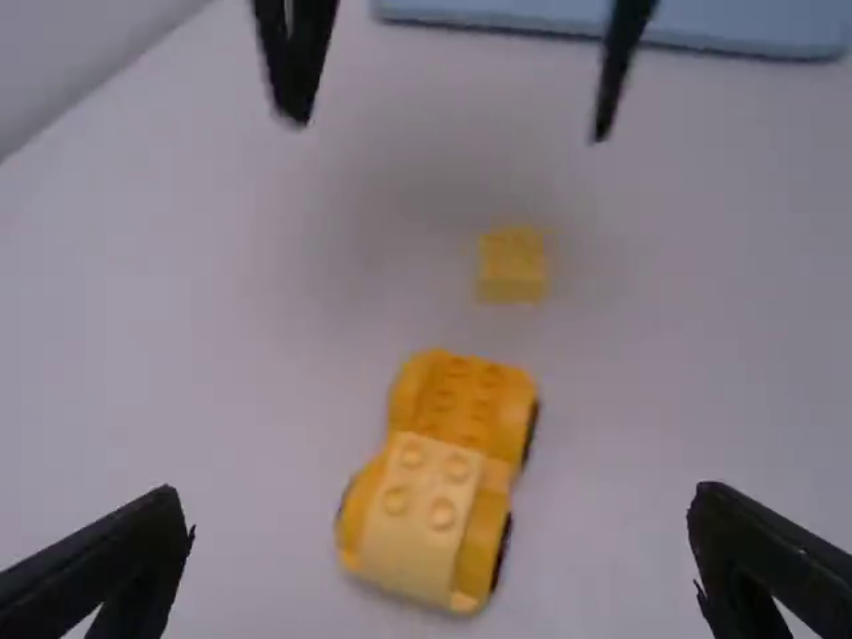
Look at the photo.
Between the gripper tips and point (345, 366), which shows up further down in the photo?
In the photo, the gripper tips appear further down.
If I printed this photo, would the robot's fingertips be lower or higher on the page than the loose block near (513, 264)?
The robot's fingertips are lower in the photo.
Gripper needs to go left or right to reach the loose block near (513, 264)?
Right, I think.
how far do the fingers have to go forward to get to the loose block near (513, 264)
About 17.5 cm.
